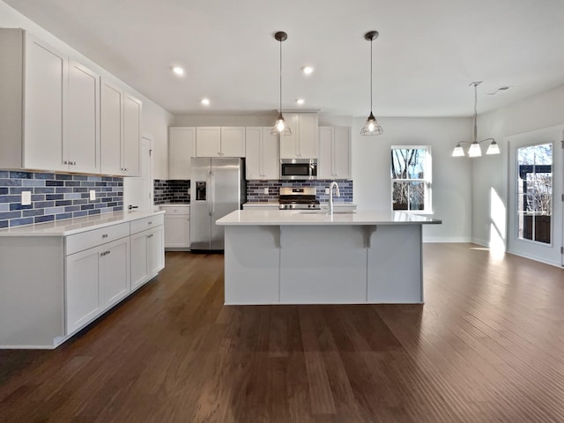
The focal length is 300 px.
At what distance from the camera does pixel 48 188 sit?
106 inches

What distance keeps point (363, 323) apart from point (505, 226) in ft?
14.1

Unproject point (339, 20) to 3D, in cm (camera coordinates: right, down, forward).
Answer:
(50, -167, 262)

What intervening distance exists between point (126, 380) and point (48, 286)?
94cm

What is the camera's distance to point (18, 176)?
2395 millimetres

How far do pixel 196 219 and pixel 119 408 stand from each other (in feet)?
13.1

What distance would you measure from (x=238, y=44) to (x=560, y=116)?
4592 millimetres

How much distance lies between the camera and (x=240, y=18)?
2.59 metres

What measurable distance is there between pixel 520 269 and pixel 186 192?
18.4 ft

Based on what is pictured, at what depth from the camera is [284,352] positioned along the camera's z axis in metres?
2.06

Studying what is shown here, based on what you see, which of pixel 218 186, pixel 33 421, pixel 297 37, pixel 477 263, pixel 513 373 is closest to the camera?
pixel 33 421

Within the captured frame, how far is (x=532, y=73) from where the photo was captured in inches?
150

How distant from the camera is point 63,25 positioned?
2732 mm

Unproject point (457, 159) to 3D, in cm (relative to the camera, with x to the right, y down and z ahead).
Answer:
(358, -105, 611)

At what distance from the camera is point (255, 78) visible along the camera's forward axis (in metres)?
3.94

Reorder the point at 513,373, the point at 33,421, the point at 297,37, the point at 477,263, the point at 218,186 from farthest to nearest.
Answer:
the point at 218,186 → the point at 477,263 → the point at 297,37 → the point at 513,373 → the point at 33,421

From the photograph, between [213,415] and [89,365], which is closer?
[213,415]

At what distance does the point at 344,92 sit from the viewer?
14.7 ft

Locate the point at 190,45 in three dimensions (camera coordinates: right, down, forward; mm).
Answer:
(-932, -1698, 3064)

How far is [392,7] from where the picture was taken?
2434mm

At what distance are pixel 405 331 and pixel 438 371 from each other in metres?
0.53

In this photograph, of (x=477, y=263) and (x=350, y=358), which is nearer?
(x=350, y=358)

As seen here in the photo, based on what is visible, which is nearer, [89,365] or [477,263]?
[89,365]
